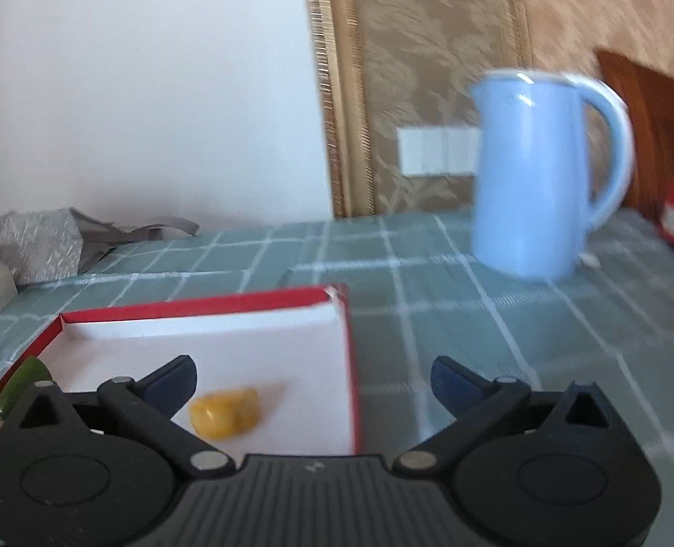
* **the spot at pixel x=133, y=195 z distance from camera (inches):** 29.4
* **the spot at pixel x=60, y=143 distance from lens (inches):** 26.7
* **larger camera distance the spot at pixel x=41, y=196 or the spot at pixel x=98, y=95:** spot at pixel x=41, y=196
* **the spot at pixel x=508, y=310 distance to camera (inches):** 12.8
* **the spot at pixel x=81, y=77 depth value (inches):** 24.0
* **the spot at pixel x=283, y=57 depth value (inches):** 24.7
